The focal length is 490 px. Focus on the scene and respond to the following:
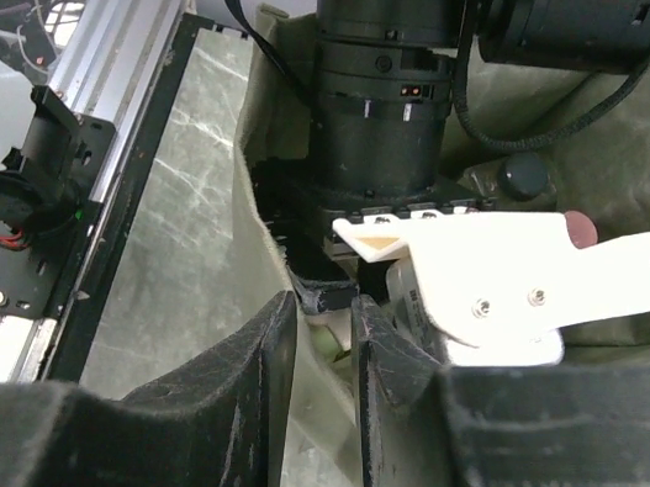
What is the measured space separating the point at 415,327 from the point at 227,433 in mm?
90

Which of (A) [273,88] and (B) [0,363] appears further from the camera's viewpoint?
(B) [0,363]

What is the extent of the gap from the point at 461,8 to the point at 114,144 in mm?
411

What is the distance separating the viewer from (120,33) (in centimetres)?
52.8

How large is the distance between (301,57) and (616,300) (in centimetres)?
16.1

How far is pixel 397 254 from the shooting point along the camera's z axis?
0.483 ft

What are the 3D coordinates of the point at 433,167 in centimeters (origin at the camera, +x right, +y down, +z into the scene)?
(4.5, -3.1, 19.8)

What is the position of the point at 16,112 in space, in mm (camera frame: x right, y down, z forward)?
(-192, -81, 306)

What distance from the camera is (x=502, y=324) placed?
134 millimetres

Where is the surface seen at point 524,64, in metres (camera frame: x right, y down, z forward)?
(0.074, -0.067, 0.177)

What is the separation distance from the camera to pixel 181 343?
441 millimetres

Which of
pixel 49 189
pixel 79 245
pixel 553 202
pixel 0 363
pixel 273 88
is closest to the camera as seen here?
pixel 273 88

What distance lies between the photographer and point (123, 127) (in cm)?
49.7

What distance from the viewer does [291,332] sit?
0.144 m

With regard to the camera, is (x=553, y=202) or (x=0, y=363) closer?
(x=553, y=202)

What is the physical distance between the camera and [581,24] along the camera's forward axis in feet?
0.529

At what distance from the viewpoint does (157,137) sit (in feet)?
1.646

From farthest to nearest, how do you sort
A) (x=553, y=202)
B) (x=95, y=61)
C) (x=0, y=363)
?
(x=95, y=61) > (x=0, y=363) > (x=553, y=202)

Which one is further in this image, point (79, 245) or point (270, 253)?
point (79, 245)

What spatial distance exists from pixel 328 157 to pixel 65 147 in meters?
0.252

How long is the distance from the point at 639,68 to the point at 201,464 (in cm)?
19.7

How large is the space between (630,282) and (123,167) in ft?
1.521

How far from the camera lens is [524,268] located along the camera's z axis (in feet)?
0.465
